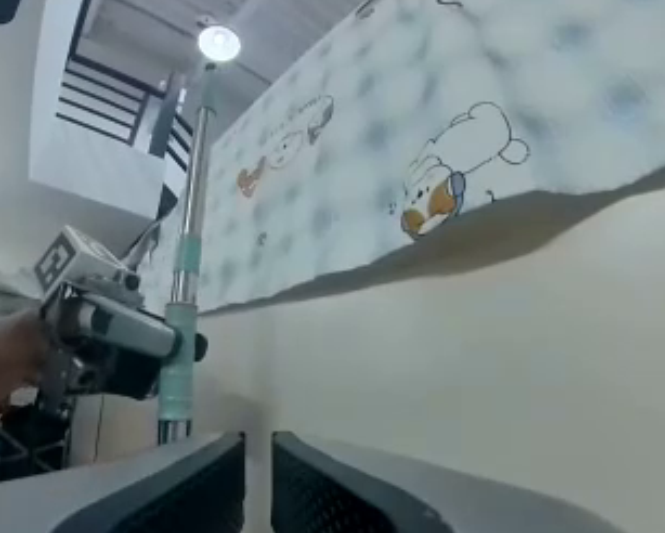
estimated depth of point (x=477, y=440): 211 mm
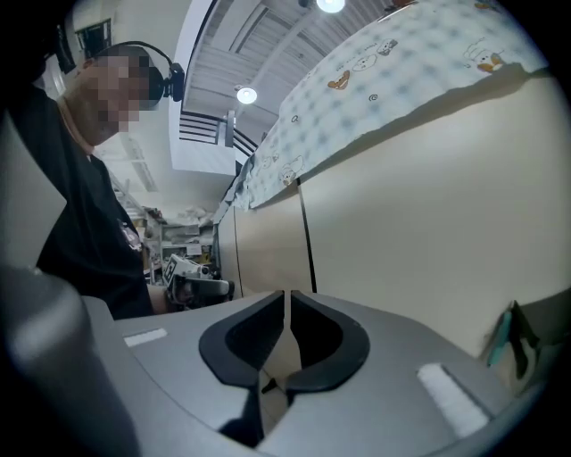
estimated depth of point (x=192, y=192): 2327 mm
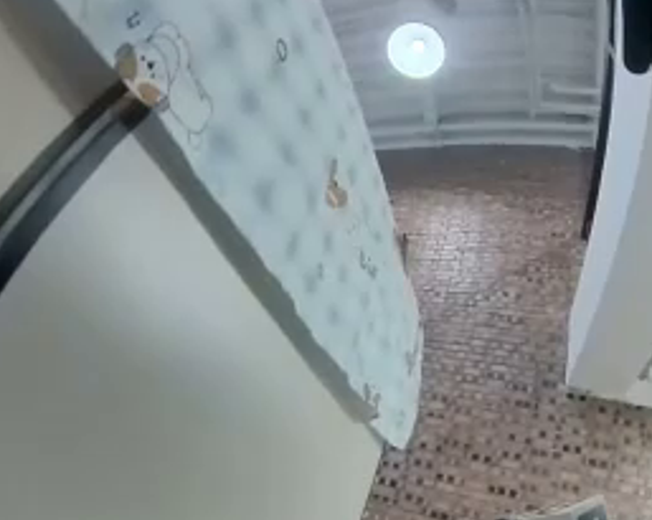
estimated depth of point (x=650, y=399): 2027 mm
